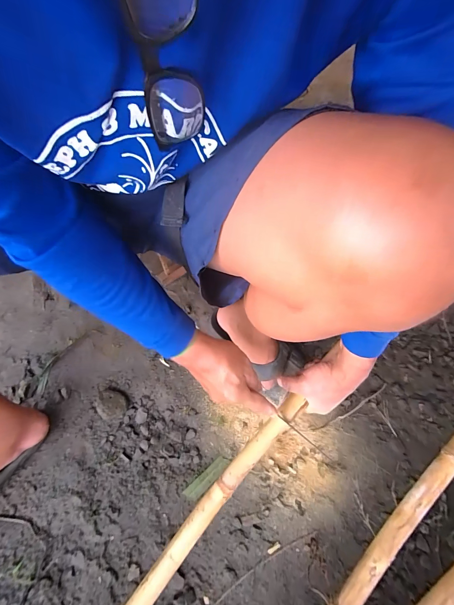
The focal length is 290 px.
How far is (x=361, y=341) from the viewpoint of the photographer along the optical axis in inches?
15.53

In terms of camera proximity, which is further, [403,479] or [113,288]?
[403,479]

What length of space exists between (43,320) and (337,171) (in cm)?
71.5

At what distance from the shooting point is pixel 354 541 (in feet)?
1.65

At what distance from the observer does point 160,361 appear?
62.9cm

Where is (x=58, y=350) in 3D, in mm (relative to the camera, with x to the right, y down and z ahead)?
(-375, 106, 643)

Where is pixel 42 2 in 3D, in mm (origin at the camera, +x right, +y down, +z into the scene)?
(-88, -143, 138)

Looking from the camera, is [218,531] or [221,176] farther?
[218,531]

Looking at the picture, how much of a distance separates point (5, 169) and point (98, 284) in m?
0.12

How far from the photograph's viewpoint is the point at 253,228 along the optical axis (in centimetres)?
21.9

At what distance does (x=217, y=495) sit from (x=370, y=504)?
296 millimetres

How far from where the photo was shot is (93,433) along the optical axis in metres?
0.58

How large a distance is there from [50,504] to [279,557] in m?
0.42

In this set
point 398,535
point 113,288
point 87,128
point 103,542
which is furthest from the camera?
point 103,542

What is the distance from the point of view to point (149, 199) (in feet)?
1.13

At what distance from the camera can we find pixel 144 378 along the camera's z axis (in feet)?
2.04

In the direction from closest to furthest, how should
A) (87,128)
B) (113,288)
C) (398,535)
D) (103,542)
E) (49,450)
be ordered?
1. (87,128)
2. (113,288)
3. (398,535)
4. (103,542)
5. (49,450)

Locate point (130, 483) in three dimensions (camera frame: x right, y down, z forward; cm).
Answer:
(-18.2, 34.3, 54.8)

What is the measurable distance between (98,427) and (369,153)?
63.9 centimetres

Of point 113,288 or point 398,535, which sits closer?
point 113,288

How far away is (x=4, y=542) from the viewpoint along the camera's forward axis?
19.78 inches

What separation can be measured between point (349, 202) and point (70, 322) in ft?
2.23

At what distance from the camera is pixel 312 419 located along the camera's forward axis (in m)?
0.59
